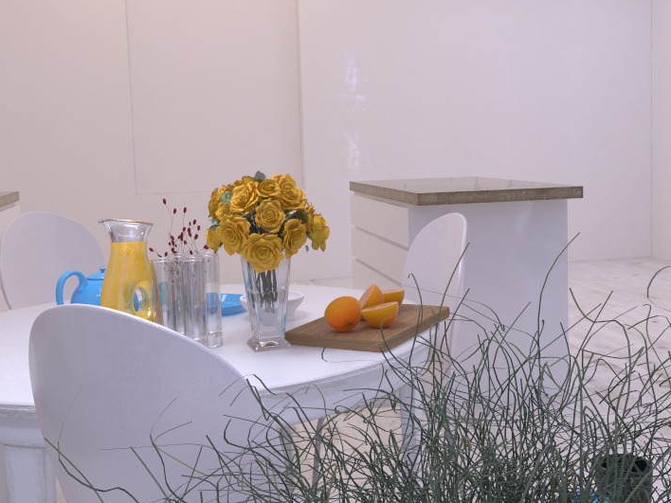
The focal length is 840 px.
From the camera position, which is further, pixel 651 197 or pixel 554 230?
pixel 651 197

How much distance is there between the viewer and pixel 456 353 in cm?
323

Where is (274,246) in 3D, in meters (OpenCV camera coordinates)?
(-0.11, -0.01, 1.58)

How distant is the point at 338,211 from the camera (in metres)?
6.45

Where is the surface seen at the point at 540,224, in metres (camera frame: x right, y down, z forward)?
(0.80, -0.10, 3.24)

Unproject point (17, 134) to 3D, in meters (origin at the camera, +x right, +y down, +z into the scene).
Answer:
(-2.19, -0.81, 5.95)

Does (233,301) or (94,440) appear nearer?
(94,440)

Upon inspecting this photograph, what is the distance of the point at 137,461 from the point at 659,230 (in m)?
6.56

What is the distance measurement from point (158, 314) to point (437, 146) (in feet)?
16.8

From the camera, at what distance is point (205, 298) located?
1.64m

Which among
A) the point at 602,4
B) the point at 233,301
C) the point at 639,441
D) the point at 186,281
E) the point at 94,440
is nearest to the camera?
the point at 94,440

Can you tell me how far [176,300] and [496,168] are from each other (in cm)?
530

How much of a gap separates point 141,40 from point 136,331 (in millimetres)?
5547

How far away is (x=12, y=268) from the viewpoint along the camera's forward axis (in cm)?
253

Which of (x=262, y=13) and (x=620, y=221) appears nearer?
(x=262, y=13)

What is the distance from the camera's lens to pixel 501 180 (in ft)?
12.3

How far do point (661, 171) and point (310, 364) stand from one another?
5.98 metres

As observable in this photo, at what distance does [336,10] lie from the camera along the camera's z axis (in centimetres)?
626

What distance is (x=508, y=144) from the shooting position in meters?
6.65

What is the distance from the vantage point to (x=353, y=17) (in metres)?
6.29

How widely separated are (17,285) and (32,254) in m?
0.13

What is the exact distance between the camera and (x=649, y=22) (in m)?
6.76

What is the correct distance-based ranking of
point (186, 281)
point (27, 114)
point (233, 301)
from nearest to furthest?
1. point (186, 281)
2. point (233, 301)
3. point (27, 114)
